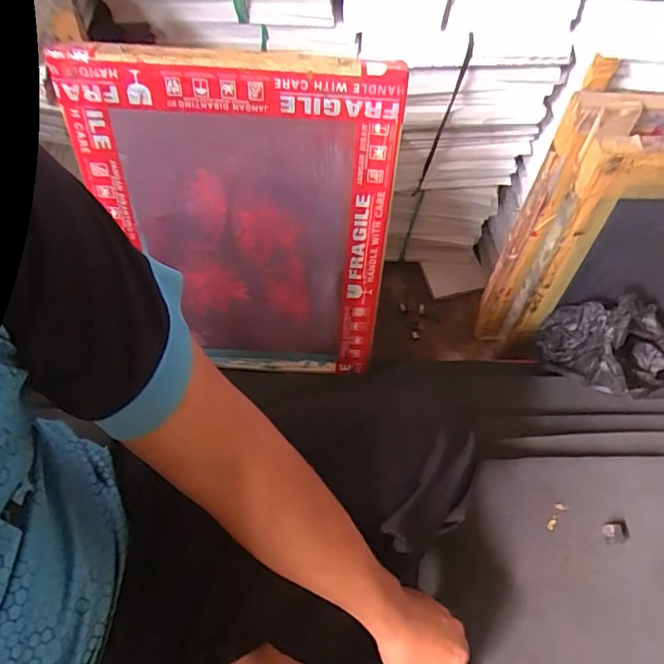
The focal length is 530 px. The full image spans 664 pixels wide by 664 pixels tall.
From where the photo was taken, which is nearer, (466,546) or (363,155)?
(363,155)

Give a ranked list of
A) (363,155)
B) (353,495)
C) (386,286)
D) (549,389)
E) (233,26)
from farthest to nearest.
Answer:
(386,286)
(549,389)
(233,26)
(363,155)
(353,495)

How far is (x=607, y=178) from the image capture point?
24.19 inches

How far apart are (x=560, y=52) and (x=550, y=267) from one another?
0.276m

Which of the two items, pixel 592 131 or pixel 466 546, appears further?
pixel 466 546

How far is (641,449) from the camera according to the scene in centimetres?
72.6

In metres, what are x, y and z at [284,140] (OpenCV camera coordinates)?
(-0.052, -0.209, 0.575)

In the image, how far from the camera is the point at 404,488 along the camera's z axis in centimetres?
52.7

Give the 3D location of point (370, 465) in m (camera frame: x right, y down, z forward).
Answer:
(0.039, 0.137, 0.542)

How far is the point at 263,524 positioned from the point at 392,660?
0.209 metres

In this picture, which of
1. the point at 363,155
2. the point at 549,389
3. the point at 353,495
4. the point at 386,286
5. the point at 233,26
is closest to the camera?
the point at 353,495

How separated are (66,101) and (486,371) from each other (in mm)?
656

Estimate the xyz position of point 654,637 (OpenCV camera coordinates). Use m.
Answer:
(0.384, 0.364, 0.630)

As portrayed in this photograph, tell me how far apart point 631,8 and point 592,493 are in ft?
1.960

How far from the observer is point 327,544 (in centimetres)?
47.6

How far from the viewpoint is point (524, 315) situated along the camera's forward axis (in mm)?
848

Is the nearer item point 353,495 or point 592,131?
point 353,495

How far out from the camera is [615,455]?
0.713m

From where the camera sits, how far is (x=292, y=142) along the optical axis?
0.576 m

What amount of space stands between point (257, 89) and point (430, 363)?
1.659 feet

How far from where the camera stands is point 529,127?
2.541 feet

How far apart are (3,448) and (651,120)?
0.705m

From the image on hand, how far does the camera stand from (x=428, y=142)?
0.778m
